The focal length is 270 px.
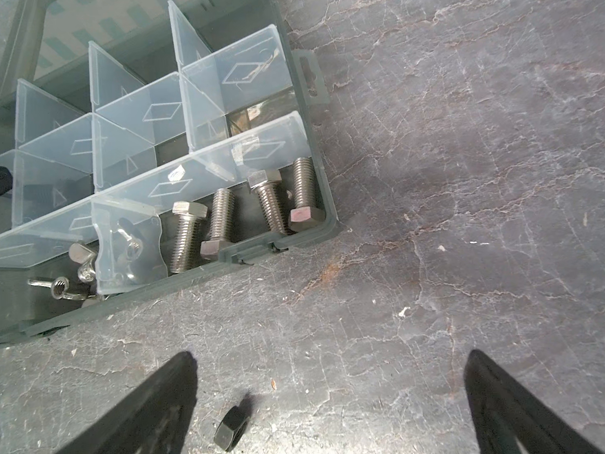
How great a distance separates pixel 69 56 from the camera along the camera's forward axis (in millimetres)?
329

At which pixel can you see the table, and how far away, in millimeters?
(538,192), 162 millimeters

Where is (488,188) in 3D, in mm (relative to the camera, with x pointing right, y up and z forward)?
(126, 25, 172)

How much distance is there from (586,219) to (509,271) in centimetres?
5.5

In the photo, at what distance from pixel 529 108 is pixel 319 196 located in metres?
0.157

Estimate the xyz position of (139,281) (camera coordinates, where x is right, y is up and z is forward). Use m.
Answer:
(-0.113, -0.036, 0.208)

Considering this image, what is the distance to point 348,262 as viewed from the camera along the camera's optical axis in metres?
0.194

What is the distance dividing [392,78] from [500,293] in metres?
0.164

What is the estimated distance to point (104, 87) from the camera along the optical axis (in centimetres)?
22.7

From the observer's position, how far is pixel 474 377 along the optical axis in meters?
0.086

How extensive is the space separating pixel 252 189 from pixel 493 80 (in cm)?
19.0

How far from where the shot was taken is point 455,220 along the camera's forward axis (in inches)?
6.91

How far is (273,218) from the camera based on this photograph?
0.651 feet

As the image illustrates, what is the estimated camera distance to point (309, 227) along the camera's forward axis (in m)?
0.189

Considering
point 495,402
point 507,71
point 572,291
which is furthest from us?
point 507,71

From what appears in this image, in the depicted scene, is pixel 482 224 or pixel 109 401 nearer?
pixel 482 224

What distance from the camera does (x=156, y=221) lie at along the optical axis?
0.789ft
